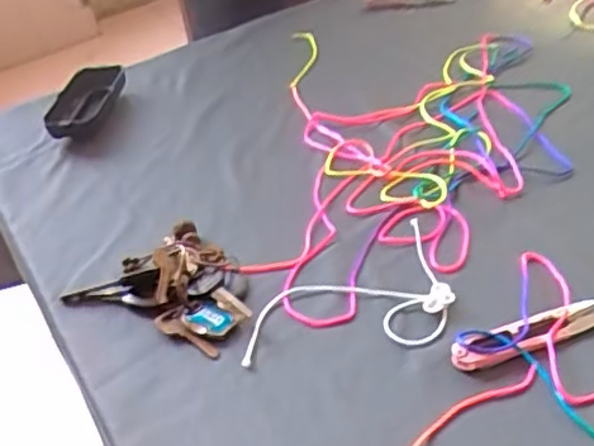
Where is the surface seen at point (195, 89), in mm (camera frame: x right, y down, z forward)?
(-109, -144, 800)

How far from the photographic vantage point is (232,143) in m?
0.686

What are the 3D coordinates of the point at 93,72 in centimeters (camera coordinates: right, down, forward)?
(-22.8, -16.8, 83.1)

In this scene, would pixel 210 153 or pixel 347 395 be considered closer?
pixel 347 395

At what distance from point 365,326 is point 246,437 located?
0.105 meters

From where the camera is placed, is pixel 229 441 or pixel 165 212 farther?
pixel 165 212

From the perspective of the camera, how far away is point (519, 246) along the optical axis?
0.510 m

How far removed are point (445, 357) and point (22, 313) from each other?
1.442m

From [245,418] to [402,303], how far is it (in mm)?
125

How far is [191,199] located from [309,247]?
0.386 ft

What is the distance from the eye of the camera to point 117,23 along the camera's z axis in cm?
216.1

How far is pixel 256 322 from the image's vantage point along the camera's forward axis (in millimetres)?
474

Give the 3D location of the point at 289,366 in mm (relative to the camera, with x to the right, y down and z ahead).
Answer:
(-5, 88, 450)

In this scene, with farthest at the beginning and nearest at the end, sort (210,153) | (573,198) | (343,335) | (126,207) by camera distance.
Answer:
(210,153) → (126,207) → (573,198) → (343,335)

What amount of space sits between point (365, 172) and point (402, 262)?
113mm

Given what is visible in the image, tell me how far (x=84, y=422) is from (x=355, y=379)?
151.1cm

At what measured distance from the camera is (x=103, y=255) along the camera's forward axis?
1.836 feet

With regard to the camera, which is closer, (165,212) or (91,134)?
(165,212)

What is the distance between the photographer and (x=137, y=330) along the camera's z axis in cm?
49.9

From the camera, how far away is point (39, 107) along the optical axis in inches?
30.04

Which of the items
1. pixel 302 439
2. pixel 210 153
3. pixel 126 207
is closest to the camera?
pixel 302 439

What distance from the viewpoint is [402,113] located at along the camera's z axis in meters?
0.675

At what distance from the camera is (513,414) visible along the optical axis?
0.401 metres
